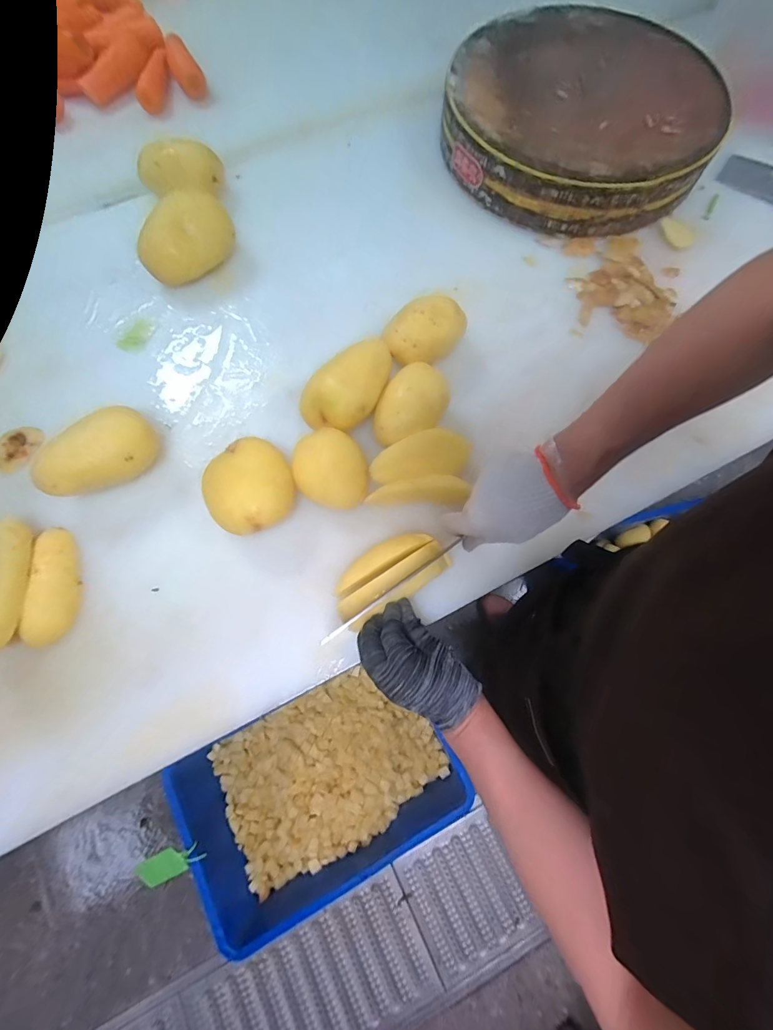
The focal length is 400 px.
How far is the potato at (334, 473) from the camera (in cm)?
46.6
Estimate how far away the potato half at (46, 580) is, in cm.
42.7
